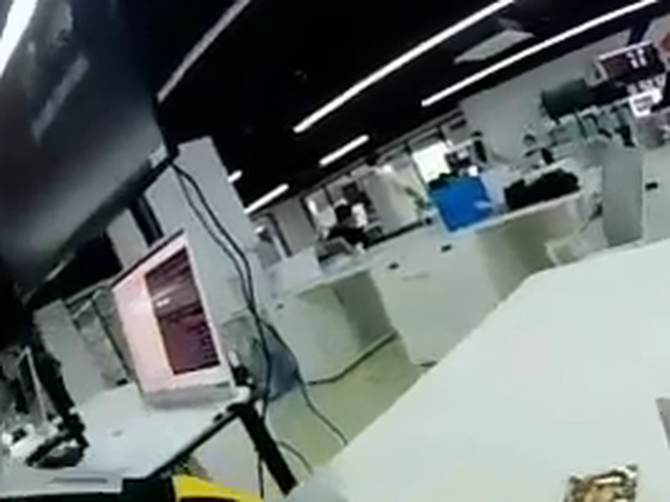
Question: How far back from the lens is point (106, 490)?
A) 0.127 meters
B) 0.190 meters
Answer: B) 0.190 meters

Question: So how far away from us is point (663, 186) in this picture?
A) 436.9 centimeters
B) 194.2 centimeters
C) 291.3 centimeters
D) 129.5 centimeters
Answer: B) 194.2 centimeters

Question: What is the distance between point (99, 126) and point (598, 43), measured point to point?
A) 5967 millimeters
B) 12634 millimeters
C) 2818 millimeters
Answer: A) 5967 millimeters

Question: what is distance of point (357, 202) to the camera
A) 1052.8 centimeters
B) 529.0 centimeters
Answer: B) 529.0 centimeters

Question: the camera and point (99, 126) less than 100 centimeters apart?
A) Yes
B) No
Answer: A) Yes

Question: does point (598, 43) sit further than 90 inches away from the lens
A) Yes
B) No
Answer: A) Yes

